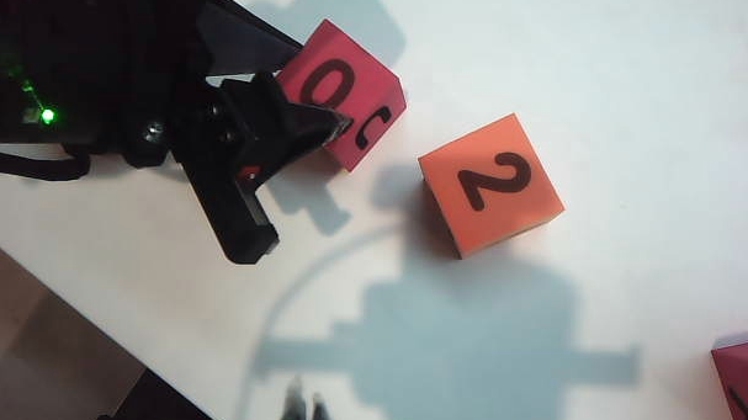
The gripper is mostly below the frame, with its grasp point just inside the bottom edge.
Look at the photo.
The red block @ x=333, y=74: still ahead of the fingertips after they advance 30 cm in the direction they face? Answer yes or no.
No
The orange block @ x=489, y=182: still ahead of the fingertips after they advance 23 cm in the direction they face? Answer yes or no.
No
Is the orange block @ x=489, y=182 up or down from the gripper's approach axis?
Down
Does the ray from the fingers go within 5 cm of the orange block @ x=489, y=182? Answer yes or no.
No
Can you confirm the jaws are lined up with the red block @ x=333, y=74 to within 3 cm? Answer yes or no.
Yes
